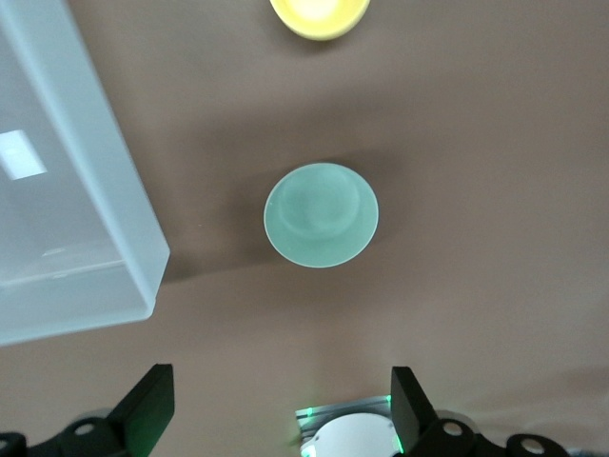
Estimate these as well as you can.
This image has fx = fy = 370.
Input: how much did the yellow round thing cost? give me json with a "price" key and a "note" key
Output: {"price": null, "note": "can't tell the price from a photo"}
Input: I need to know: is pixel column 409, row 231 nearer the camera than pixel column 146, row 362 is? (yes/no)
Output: Yes.
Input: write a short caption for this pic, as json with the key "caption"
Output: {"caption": "a gripper's view of round dishes and a translucent plastic bin on a brownish surface"}
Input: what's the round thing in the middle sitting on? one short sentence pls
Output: it's sitting on a plain brownish surface.
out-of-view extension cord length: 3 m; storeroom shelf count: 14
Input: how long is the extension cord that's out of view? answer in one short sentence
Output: the extension cord is 3 m long.
